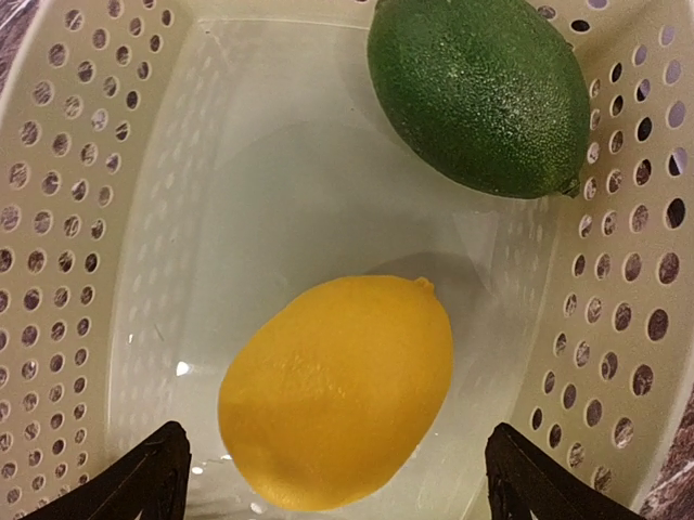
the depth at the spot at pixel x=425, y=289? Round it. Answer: Approximately 12 cm.
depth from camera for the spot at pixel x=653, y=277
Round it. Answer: Approximately 7 cm.
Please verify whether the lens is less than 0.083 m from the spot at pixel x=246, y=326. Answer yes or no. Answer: No.
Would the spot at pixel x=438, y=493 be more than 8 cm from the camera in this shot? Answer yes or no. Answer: Yes.
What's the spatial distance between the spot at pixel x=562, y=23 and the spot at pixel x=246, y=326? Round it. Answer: Approximately 18 cm.
